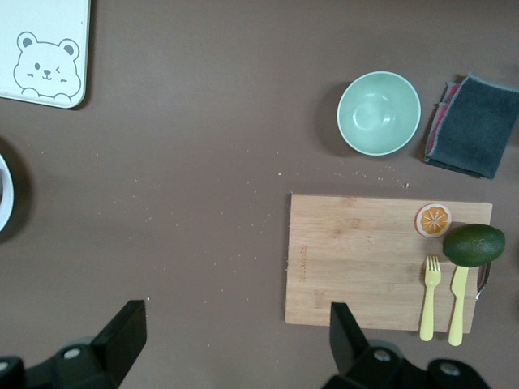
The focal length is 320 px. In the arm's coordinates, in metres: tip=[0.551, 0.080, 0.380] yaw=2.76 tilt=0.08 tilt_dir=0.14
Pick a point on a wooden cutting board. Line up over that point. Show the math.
Wooden cutting board: at (358, 250)
Going straight down, the gripper lands at: (268, 195)
Gap right in the picture ≈ 0.152 m
Gap up in the picture ≈ -0.094 m
Picture right, in the arm's axes = (cos(yaw), sin(yaw)) = (cos(2.76), sin(2.76)) = (-0.928, 0.372)
Picture up, in the arm's axes = (-sin(yaw), cos(yaw)) = (-0.372, -0.928)
Move = gap right × picture right + gap up × picture up = 0.152 × (-0.928, 0.372) + (-0.094) × (-0.372, -0.928) = (-0.106, 0.144) m
Goal = tip + move = (0.551, 0.080) + (-0.106, 0.144) = (0.445, 0.224) m
Distance to move = √((-0.106)² + 0.144²) = 0.179 m
Lined up already (within 0.02 m)? 0.179 ≥ 0.02, so no
